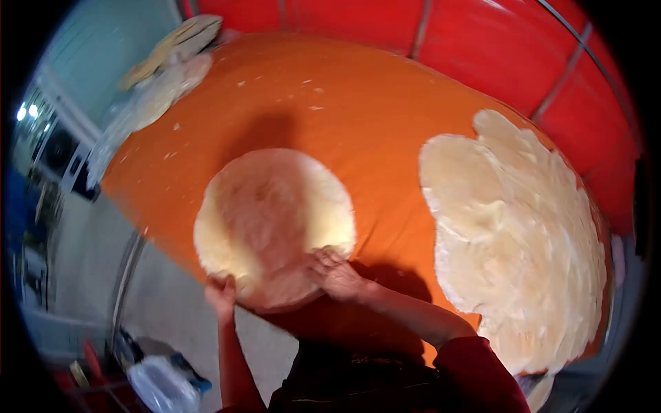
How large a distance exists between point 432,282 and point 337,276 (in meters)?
0.258

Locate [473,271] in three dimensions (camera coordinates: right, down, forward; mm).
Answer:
(400, 173, 459)

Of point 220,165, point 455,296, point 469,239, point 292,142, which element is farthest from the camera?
point 292,142

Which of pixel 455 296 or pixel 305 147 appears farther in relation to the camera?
pixel 305 147

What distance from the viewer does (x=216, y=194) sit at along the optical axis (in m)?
0.480

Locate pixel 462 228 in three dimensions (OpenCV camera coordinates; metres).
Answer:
(0.379, 0.058, 0.503)

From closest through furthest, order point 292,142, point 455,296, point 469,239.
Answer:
point 455,296 < point 469,239 < point 292,142

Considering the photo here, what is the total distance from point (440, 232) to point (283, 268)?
0.404 metres

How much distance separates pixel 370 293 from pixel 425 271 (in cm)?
19.0

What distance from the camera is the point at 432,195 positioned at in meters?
0.537

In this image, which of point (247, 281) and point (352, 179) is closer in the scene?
point (247, 281)

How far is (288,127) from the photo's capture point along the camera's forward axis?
0.637m

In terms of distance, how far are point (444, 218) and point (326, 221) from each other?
1.067ft

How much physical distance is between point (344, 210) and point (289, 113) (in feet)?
1.329

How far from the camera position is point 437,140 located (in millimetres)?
609

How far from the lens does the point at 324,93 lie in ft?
2.270

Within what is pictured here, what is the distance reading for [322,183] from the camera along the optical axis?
0.484 m

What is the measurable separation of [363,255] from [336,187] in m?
0.169

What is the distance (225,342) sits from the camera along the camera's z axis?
30.5cm

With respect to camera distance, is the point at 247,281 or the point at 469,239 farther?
the point at 469,239

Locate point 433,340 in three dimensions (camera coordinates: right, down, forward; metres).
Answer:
(0.189, 0.235, 0.285)

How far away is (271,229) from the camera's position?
1.530 ft

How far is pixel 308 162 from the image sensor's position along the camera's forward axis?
514mm
